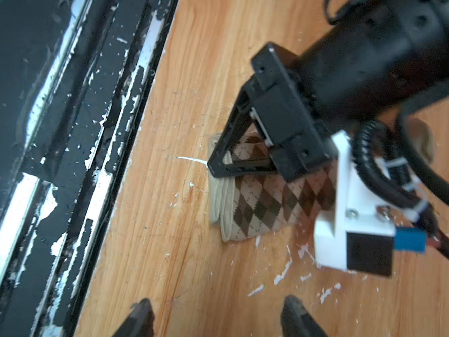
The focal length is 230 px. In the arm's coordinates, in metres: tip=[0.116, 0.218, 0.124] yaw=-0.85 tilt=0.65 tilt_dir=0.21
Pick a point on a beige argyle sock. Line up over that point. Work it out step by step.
Beige argyle sock: at (270, 200)
Going straight down, the gripper lands at: (172, 253)
Offset right in the picture: about 0.094 m
Offset up in the picture: about 0.042 m
Picture right, in the arm's axes = (cos(yaw), sin(yaw)) = (cos(-0.85), sin(-0.85)) = (0.660, -0.751)
Picture up, in the arm's axes = (-sin(yaw), cos(yaw)) = (0.751, 0.660)
Move = offset right * picture right + offset up * picture up = 0.094 * (0.660, -0.751) + 0.042 * (0.751, 0.660) = (0.094, -0.043) m
Goal = tip + move = (0.116, 0.218) + (0.094, -0.043) = (0.210, 0.175) m
Length of the move = sqrt(0.094^2 + (-0.043)^2) = 0.103 m
Lined up already (within 0.02 m)? 0.103 >= 0.02, so no
